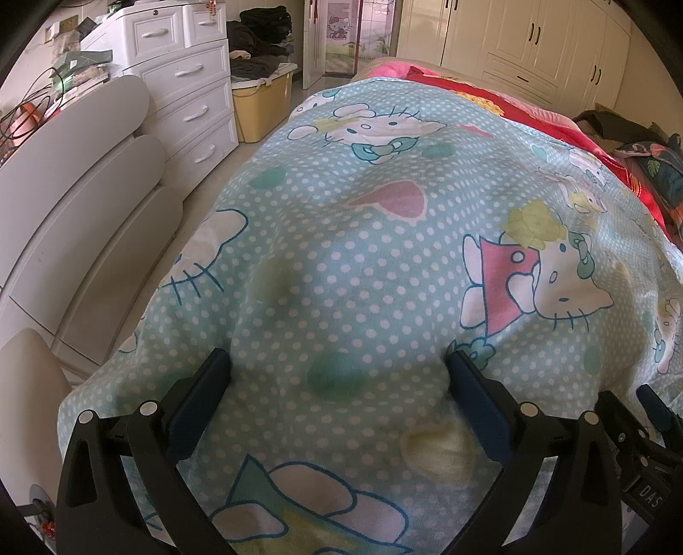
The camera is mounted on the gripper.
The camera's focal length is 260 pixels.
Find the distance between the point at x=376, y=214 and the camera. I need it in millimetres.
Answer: 107 millimetres
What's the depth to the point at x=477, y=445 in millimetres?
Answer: 75 millimetres
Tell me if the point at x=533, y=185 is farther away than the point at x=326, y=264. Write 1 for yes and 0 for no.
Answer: 1
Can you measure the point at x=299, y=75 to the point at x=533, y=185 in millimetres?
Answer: 2251 millimetres
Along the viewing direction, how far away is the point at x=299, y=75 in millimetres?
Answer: 1642 millimetres
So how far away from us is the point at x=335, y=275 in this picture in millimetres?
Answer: 98 millimetres
